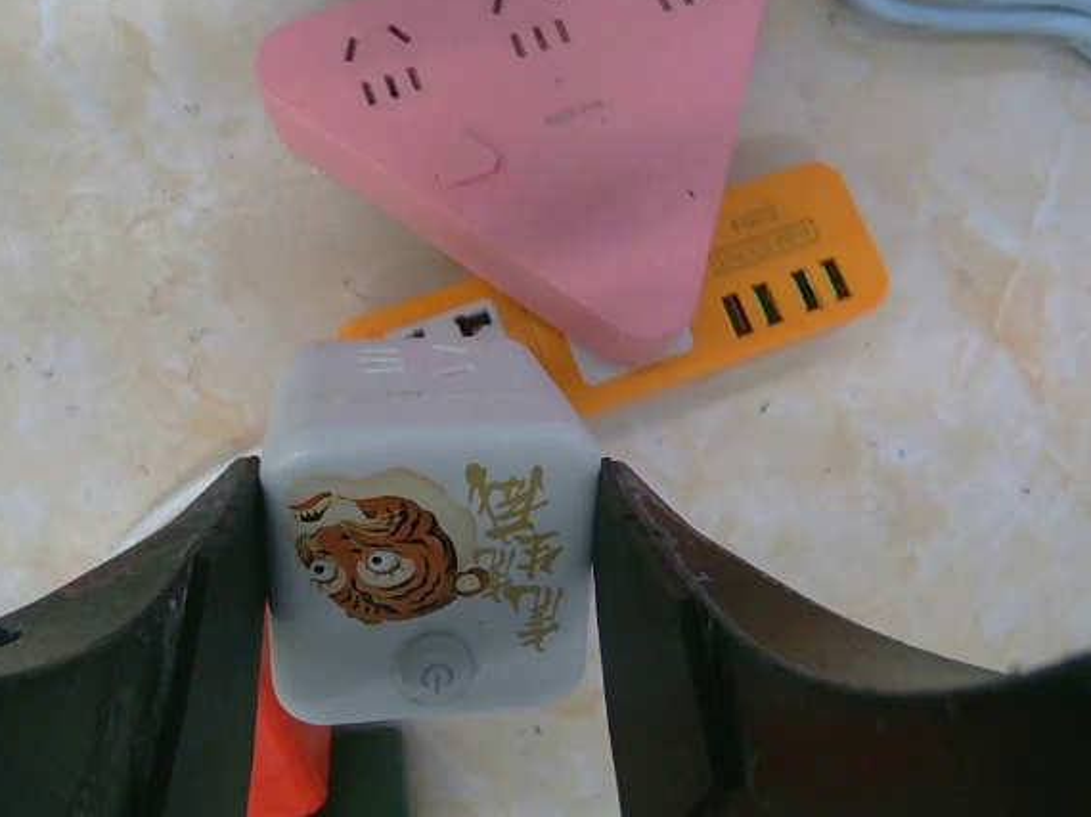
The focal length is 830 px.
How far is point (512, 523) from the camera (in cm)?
13.5
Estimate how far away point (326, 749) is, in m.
0.241
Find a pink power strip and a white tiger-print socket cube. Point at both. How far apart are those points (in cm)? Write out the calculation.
Pink power strip: pixel (512, 94), depth ≈ 21.8 cm
White tiger-print socket cube: pixel (425, 452), depth ≈ 13.0 cm
Difference across the image ≈ 8.7 cm
Depth difference = 21.8 - 13.0 = 8.8 cm
Total distance = √(difference across the image² + depth difference²) = √(8.7² + 8.8²) = 12.4 cm
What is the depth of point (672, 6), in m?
0.223
